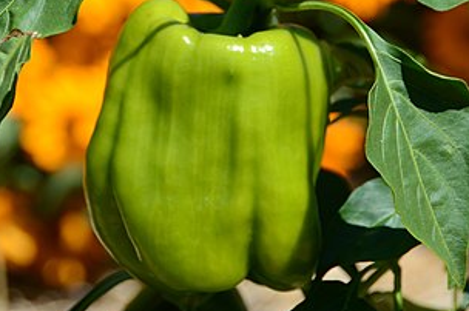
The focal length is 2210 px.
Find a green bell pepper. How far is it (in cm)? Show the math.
Location: (209, 154)
Opposite edges: (205, 16), (212, 290)
Span in pixels = √((212 - 205)² + (290 - 16)²) = 274 px
Physical span ≈ 9.0 cm
Distance from the camera = focal length × physical span / span in pixels = 2210 × 9.0 / 274 = 72.6 cm
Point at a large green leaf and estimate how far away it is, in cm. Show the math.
Location: (425, 150)
Opposite edges: (372, 30), (462, 285)
Span in pixels = √((462 - 372)² + (285 - 30)²) = 270 px
Physical span ≈ 8.3 cm
Distance from the camera = focal length × physical span / span in pixels = 2210 × 8.3 / 270 = 67.9 cm
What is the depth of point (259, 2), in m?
0.74
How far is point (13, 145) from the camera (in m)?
1.40
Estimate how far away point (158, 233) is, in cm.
72.0
